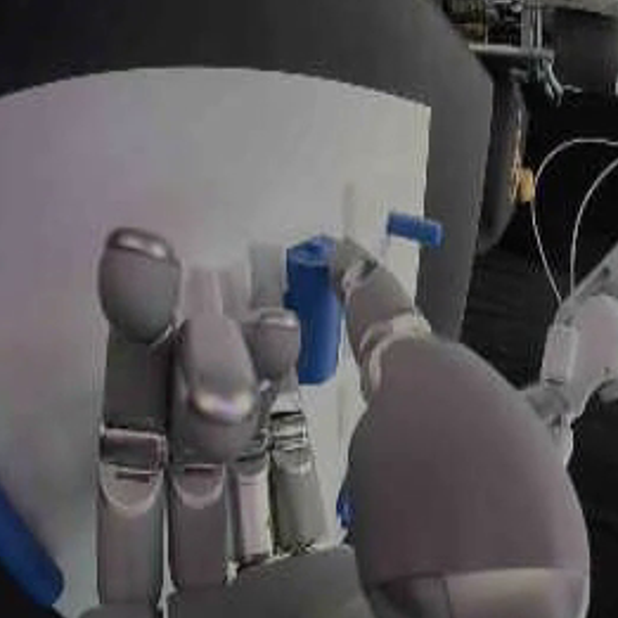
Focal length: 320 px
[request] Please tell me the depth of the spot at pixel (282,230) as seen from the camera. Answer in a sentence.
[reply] From where the picture was taken, the spot at pixel (282,230) is about 18cm away.
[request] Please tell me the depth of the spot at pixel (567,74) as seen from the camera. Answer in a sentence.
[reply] From where the picture was taken, the spot at pixel (567,74) is about 83cm away.
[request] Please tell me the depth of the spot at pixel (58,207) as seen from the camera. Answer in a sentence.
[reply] From where the picture was taken, the spot at pixel (58,207) is about 9cm away.
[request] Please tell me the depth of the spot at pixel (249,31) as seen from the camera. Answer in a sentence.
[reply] From where the picture was taken, the spot at pixel (249,31) is about 14cm away.
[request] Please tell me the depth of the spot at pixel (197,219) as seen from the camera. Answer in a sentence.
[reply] From where the picture was taken, the spot at pixel (197,219) is about 14cm away.
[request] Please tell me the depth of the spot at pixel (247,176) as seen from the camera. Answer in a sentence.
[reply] From where the picture was taken, the spot at pixel (247,176) is about 15cm away.
